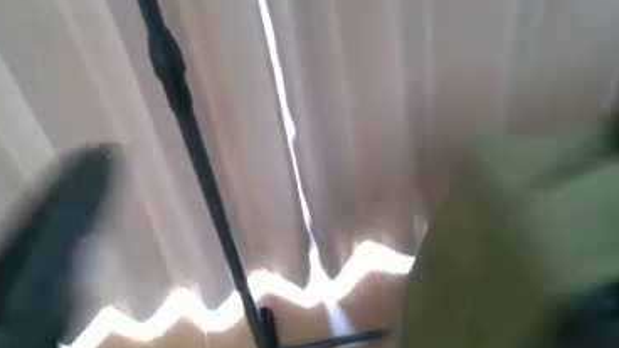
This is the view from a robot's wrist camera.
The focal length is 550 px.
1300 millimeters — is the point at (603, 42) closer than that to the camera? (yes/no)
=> yes
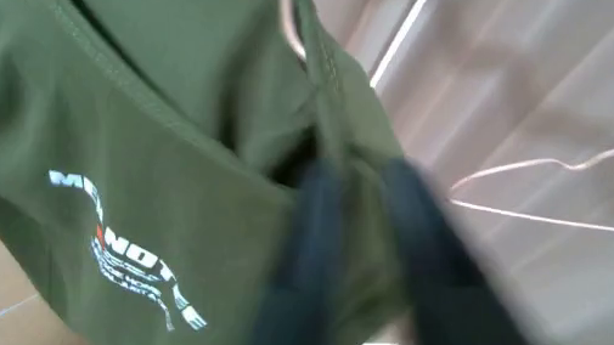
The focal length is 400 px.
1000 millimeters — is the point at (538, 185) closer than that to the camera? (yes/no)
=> yes
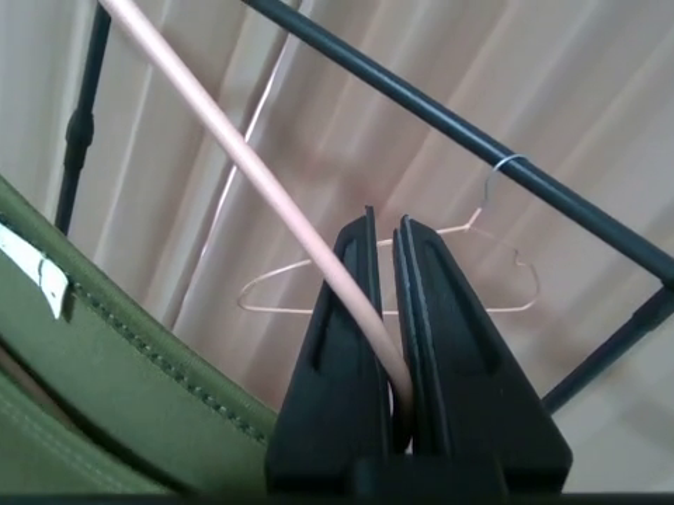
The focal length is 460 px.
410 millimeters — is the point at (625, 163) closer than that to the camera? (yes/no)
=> no
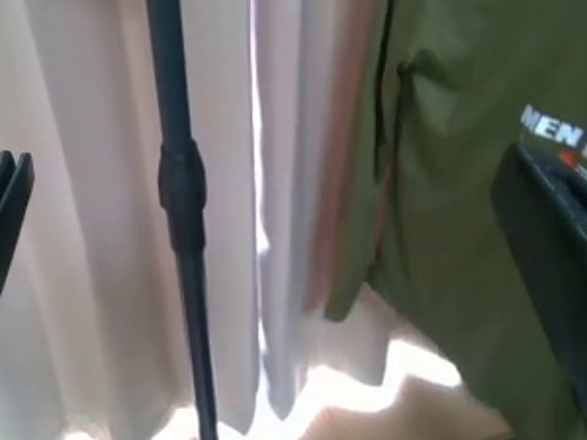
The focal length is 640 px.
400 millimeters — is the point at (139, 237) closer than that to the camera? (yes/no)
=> no
